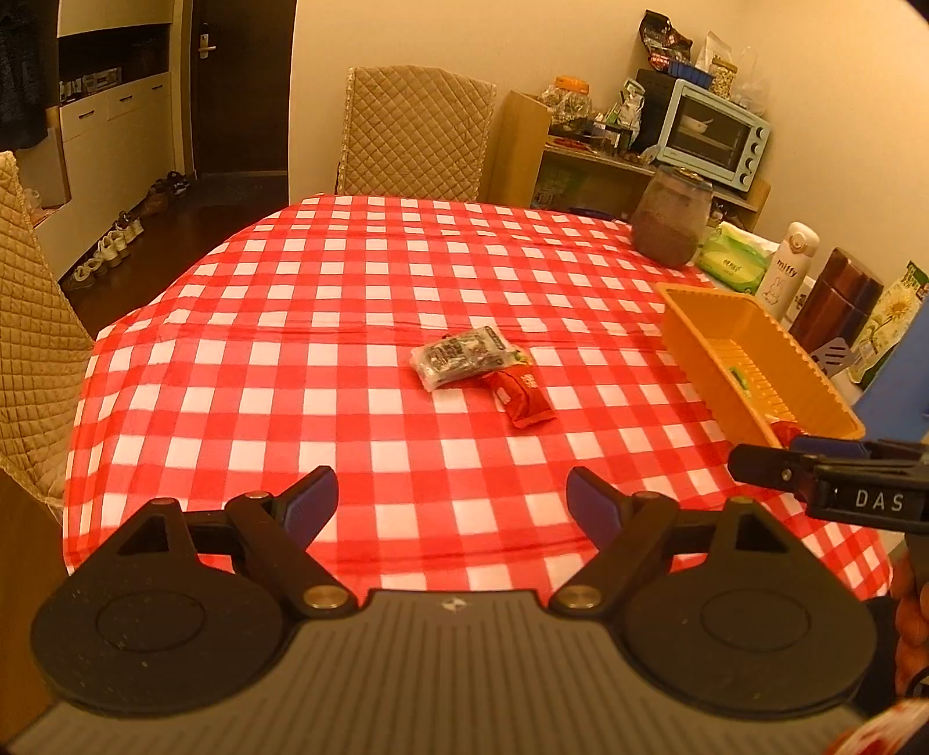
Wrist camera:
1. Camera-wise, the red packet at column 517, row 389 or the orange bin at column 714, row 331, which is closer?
The red packet
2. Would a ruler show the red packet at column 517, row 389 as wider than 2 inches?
No
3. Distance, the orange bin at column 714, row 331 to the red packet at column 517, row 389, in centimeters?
34.9 centimeters
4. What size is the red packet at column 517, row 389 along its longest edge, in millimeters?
53 millimeters
